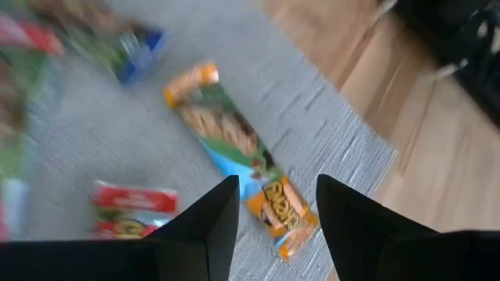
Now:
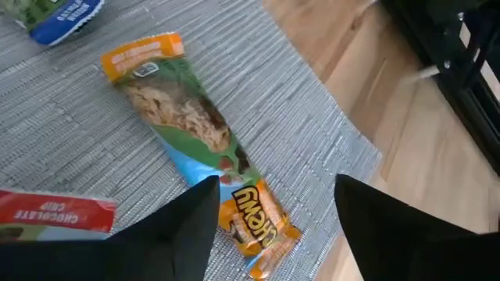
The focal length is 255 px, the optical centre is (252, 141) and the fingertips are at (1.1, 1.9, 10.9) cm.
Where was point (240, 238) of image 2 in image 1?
[270, 223]
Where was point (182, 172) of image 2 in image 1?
[223, 171]
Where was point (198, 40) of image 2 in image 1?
[230, 67]
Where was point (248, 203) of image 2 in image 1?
[275, 193]
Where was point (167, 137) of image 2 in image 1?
[210, 145]
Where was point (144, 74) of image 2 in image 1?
[192, 97]
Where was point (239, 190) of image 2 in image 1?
[267, 183]
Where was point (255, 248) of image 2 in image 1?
[282, 230]
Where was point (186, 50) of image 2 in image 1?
[220, 76]
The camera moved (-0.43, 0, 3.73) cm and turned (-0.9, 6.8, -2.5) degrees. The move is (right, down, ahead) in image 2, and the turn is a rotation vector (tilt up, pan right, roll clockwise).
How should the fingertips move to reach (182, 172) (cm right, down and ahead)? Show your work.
Same point in image 1: (223, 171)
Lens distortion: small
Corrected for the turn = (223, 171) rotated by (0.9, -6.8, 2.5) degrees = (191, 166)
Parallax in x = 191 - 182 = 9 px, too small to triangulate
Depth by eye ≈ 12.0 cm
Right of the camera = (x - centre x) * depth / focal length = (182 - 252) * 12.0 / 255 = -3.3 cm
Down from the camera = (y - centre y) * depth / focal length = (172 - 141) * 12.0 / 255 = 1.5 cm
Offset = (right, down, depth) - fingertips = (-3.3, 1.5, 12.0) - (1.1, 1.9, 10.9) = (-4.4, -0.4, 1.1) cm
Between the fingers? maybe
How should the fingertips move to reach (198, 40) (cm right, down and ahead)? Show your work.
Same point in image 1: (230, 67)
Lens distortion: small
Corrected for the turn = (230, 67) rotated by (0.9, -6.8, 2.5) degrees = (202, 60)
Parallax in y = 60 - 40 = 20 px
Pixels from centre = 60 - 141 = -81 px
Depth = (focal length * move down - pixels from centre * move ahead) / parallax = (255 * 0 - (-81) * 3.73) / 20 = (0 - (-302.13)) / 20 = 302.13 / 20 = 15.1 cm
Right of the camera = (x - centre x) * depth / focal length = (198 - 252) * 15.1 / 255 = -3.2 cm
Down from the camera = (y - centre y) * depth / focal length = (40 - 141) * 15.1 / 255 = -6.0 cm
Offset = (right, down, depth) - fingertips = (-3.2, -6.0, 15.1) - (1.1, 1.9, 10.9) = (-4.3, -7.9, 4.2) cm
Between the fingers? no
